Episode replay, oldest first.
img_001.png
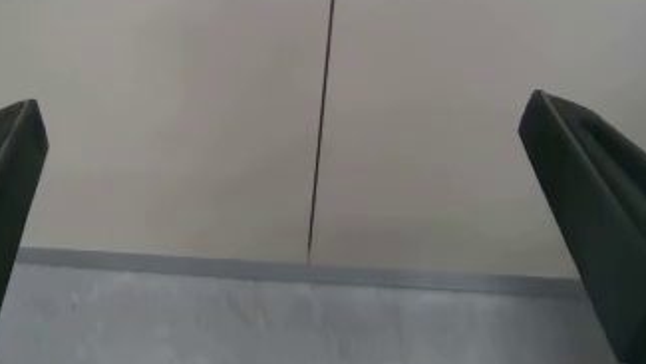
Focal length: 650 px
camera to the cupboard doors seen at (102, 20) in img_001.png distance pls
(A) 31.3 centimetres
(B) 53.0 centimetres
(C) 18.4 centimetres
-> B
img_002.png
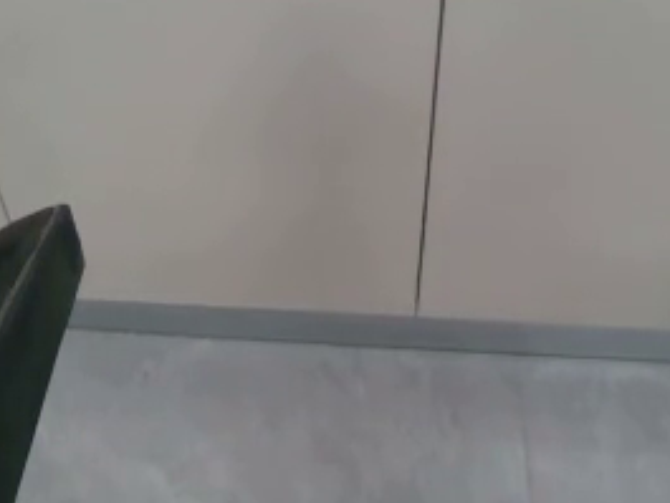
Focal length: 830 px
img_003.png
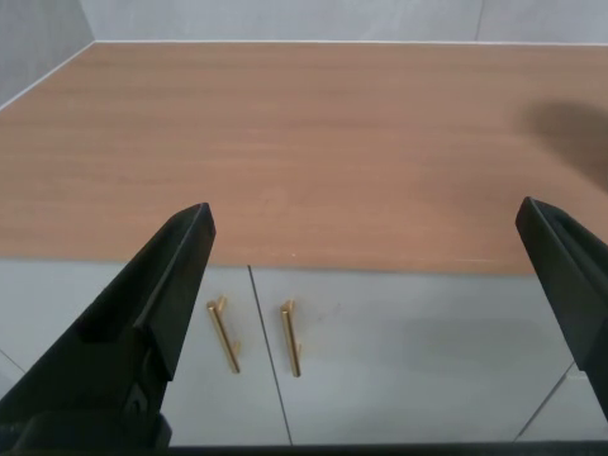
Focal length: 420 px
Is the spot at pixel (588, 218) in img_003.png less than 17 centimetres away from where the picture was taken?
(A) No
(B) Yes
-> A
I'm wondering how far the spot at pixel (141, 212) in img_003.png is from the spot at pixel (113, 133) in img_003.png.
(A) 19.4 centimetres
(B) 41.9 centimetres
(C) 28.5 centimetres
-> A
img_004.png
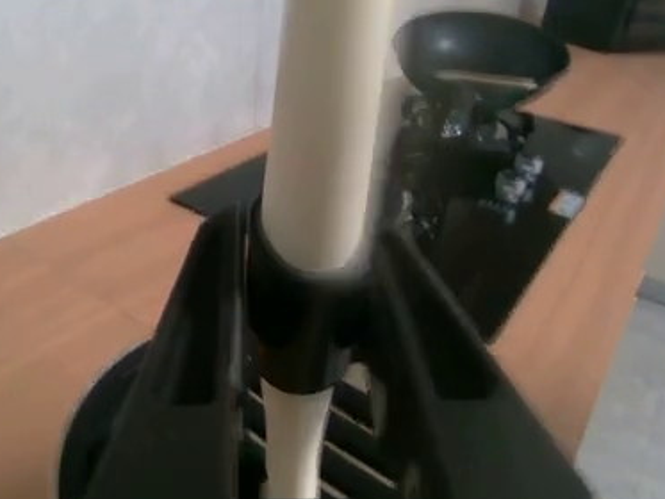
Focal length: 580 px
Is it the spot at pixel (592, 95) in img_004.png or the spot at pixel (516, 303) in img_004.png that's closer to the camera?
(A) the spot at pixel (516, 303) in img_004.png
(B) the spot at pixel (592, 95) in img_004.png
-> A
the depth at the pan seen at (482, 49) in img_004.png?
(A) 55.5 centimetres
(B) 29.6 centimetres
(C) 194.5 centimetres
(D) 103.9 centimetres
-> D
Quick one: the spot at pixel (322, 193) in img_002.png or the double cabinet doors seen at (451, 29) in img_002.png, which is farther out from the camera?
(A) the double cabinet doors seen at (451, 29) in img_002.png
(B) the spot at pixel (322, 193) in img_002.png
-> B
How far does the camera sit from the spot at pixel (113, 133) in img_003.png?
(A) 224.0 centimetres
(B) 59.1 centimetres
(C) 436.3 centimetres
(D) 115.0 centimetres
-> B
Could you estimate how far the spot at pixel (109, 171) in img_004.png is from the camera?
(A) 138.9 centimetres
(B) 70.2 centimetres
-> B
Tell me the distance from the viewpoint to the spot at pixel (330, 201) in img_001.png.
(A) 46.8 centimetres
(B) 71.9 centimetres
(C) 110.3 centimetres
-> B
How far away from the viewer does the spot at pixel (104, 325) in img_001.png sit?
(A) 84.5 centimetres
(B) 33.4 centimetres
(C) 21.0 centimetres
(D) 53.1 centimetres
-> A
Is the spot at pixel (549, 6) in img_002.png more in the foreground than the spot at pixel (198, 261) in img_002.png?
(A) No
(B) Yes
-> B
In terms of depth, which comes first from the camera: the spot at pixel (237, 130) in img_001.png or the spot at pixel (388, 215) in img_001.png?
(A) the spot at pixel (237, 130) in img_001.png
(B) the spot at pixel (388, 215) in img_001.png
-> A
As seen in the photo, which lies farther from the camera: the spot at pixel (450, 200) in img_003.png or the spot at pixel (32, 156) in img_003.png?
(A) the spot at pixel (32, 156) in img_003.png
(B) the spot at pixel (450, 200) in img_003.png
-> A
